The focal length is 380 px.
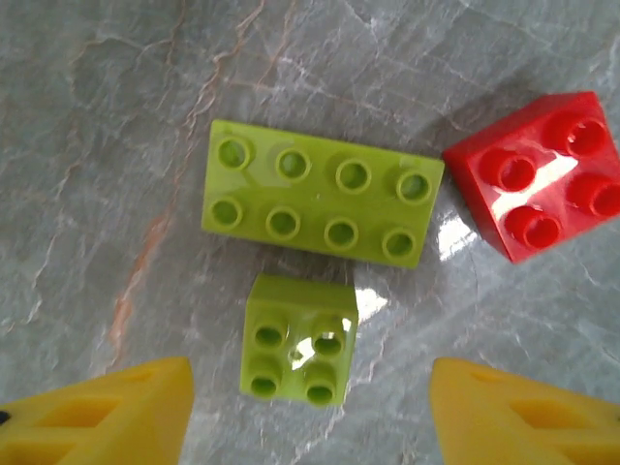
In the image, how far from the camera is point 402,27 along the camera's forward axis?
10.0 cm

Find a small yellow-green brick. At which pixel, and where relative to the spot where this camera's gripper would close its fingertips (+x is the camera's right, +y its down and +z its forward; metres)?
(297, 340), offset (-0.003, -0.005, 0.014)

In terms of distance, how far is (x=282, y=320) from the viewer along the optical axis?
104 mm

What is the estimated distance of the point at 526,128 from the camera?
0.088 meters

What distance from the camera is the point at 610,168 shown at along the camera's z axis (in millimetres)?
90

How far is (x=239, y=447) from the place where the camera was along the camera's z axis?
145 millimetres

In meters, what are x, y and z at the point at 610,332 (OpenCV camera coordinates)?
(0.099, 0.032, 0.122)

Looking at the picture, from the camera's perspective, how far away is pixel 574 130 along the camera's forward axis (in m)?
0.086

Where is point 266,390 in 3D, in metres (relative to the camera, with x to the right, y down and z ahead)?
(-0.011, 0.046, 0.110)

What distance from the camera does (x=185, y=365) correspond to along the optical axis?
0.293ft

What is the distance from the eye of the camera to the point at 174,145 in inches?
4.45

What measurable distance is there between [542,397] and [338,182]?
63 millimetres

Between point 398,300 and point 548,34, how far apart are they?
0.085m

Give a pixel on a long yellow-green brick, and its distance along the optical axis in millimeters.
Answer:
(322, 192), 103 millimeters

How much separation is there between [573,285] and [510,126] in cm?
5.9

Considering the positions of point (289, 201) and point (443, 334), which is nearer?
point (289, 201)

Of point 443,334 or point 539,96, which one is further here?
point 443,334

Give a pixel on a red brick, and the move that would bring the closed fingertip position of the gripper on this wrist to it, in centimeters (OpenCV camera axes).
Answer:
[537, 174], offset (5.5, -4.9, -0.3)

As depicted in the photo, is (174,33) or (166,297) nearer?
(174,33)

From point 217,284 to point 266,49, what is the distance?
73 millimetres
